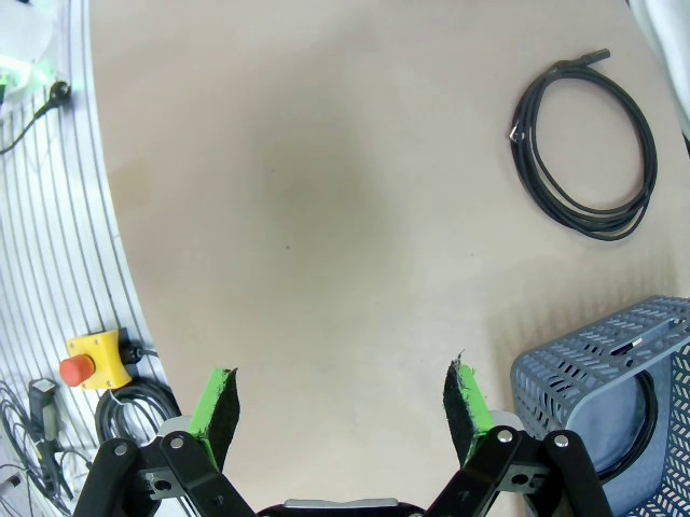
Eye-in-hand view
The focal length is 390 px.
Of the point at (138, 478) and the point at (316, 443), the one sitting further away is the point at (316, 443).
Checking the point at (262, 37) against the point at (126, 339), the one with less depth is the point at (262, 37).
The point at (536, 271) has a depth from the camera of 31 centimetres.
